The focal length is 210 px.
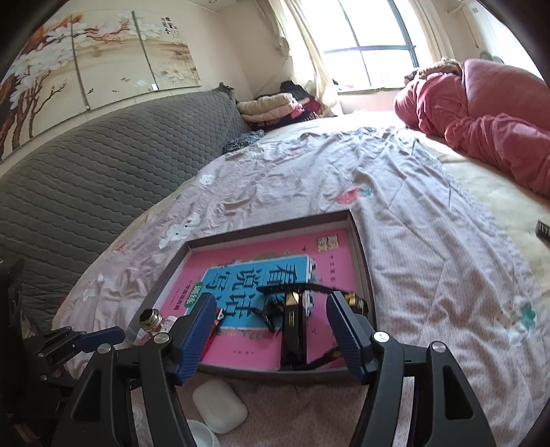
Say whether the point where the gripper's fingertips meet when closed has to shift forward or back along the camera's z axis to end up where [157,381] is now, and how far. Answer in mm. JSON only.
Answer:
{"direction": "back", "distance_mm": 79}

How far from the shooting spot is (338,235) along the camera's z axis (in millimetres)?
295

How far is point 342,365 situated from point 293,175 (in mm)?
492

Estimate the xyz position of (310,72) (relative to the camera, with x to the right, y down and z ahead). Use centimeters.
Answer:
(44.6, -201.8, 189.9)

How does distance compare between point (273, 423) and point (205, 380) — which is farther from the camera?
point (205, 380)

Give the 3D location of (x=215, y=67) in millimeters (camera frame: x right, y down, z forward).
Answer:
(-627, -1879, 1657)

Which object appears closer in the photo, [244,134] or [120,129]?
[120,129]

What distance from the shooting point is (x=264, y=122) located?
170.6 centimetres

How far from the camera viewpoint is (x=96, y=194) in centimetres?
61.6

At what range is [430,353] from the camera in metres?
0.06

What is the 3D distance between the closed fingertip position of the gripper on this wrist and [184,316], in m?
0.06

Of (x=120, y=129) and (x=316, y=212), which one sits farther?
(x=120, y=129)

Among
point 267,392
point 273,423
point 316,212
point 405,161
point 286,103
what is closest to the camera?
point 273,423

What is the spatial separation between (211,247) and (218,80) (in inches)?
87.57

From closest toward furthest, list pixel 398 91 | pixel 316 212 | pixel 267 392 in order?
1. pixel 267 392
2. pixel 316 212
3. pixel 398 91

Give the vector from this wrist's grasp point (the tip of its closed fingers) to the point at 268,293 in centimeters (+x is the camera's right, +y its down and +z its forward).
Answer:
(-0.6, 2.6, 11.7)

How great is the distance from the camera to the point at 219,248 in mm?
371

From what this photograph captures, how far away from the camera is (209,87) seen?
159.8 cm

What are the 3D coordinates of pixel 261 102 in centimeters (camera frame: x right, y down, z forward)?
(-9.9, -123.9, 160.5)

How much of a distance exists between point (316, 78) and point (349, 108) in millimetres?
565

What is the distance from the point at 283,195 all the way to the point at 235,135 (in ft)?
4.33

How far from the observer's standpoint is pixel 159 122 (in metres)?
0.93

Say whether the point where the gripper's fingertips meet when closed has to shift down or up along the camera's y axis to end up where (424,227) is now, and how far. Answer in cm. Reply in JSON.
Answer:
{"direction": "up", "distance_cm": 5.7}

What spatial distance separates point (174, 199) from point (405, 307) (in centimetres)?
79.0

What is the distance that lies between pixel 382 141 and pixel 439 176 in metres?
0.31

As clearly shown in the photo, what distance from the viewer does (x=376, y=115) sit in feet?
3.44

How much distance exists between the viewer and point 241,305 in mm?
248
